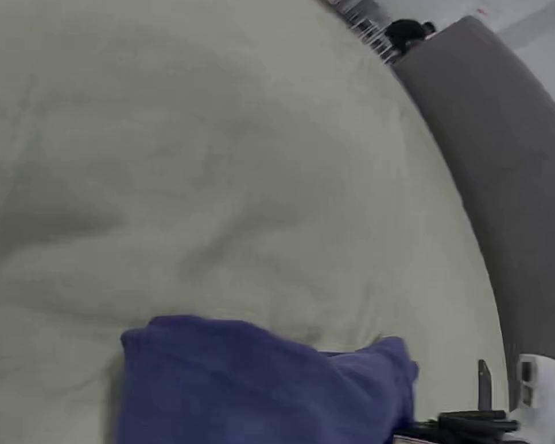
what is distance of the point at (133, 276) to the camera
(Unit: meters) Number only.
0.156

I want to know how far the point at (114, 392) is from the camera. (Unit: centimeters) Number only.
11.8

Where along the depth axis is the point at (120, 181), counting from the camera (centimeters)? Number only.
17.9

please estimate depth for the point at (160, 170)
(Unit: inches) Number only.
8.0

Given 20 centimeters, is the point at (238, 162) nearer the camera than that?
No

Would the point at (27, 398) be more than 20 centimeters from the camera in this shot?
No

